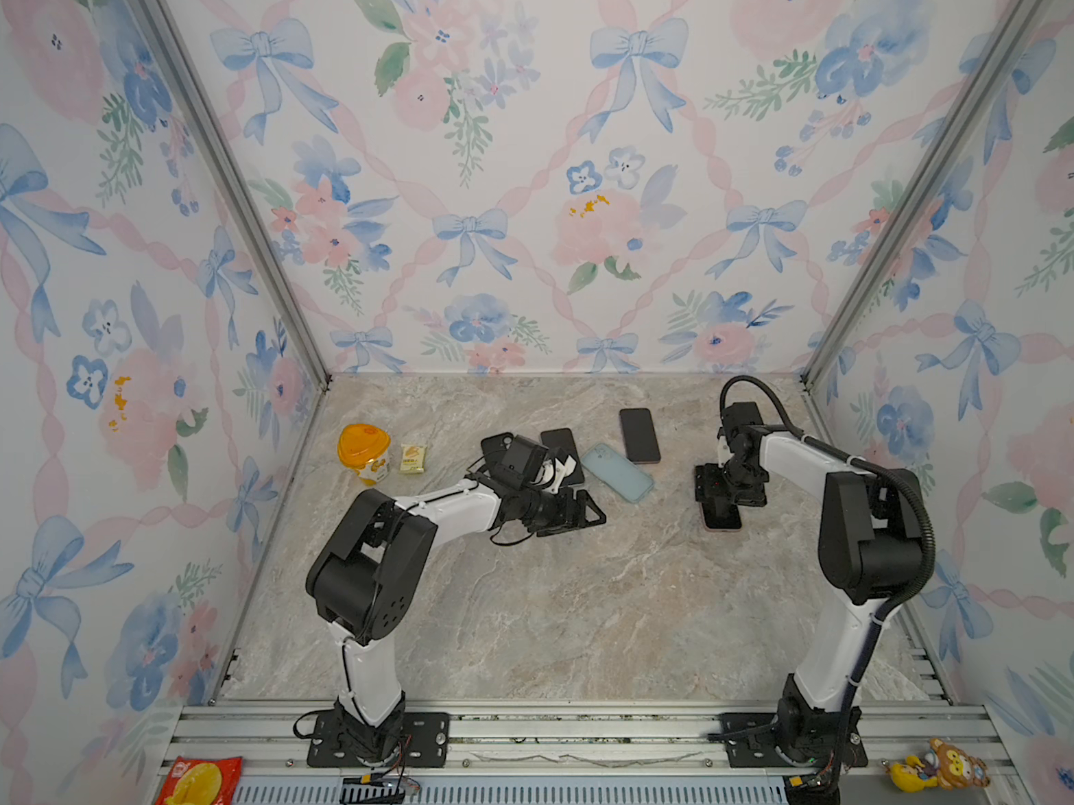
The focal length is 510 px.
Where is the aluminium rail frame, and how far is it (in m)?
(601, 757), 0.745 m
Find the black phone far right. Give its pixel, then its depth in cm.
(641, 446), 109.7 cm
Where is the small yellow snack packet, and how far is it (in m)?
(411, 458), 1.064 m
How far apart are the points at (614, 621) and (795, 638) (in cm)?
30.3
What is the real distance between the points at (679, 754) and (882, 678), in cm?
35.8
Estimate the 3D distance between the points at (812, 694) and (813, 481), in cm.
27.2
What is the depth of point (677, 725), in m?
0.78
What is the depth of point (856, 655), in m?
0.60
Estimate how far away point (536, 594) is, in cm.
90.3
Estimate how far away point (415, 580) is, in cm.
49.8
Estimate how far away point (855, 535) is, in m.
0.54
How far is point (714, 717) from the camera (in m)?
0.79
